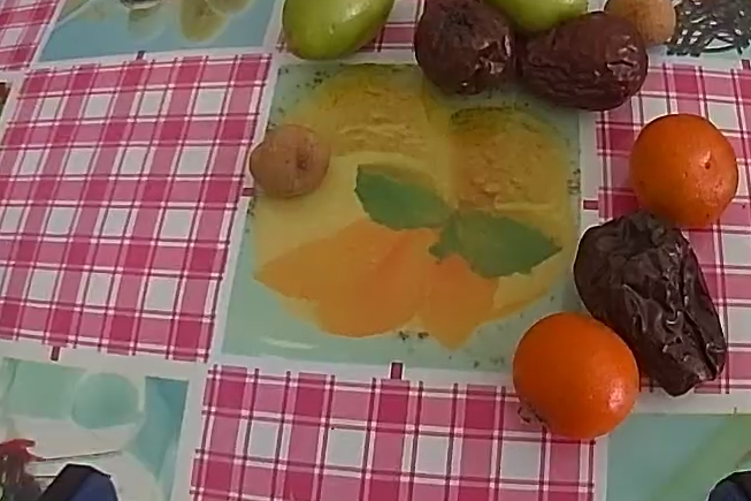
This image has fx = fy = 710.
- open gripper how much for the small round brown fruit at pixel (x=288, y=162)? Give it in cm. Use a full sentence.
- The estimated width of the small round brown fruit at pixel (x=288, y=162) is 2.7 cm.
- Could you estimate how far the small round brown fruit at pixel (x=288, y=162) is from the camera? Give it in cm. Use a full sentence.
- Relative to the camera, the small round brown fruit at pixel (x=288, y=162) sits at a depth of 22.7 cm.
- How far does the camera sit from the small tan fruit at pixel (x=645, y=6)? Give it in cm. Use a full sentence.
- The camera sees the small tan fruit at pixel (x=645, y=6) at a depth of 22.6 cm.
